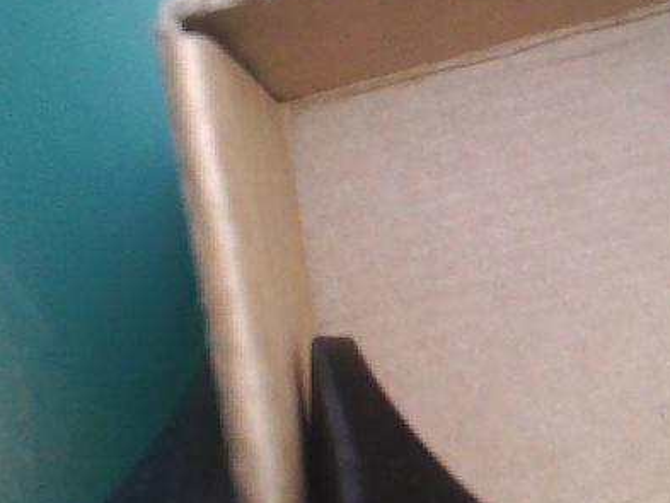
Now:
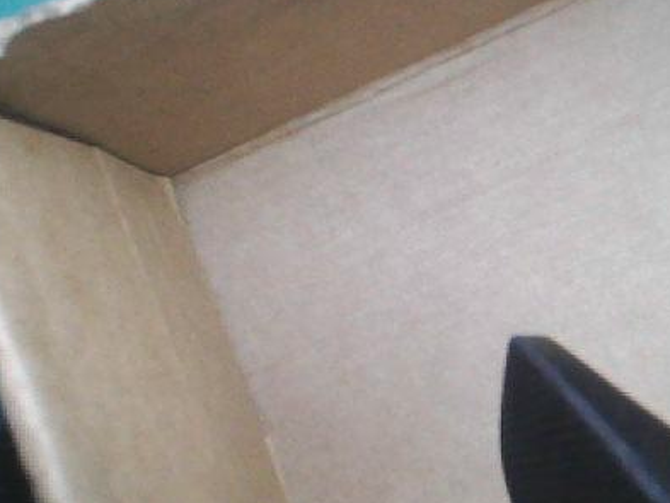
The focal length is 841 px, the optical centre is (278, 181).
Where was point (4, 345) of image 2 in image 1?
moved
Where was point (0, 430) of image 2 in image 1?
on the gripper
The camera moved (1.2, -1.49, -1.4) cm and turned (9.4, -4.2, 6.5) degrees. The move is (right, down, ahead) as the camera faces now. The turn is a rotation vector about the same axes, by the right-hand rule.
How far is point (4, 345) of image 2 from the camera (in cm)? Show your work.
Match in image 1: it moved, so can't triangulate
Depth by eye ~ 9.3 cm
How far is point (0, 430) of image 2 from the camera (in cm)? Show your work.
Match in image 1: it moves with the camera, so can't triangulate
Depth by eye ~ 9.3 cm
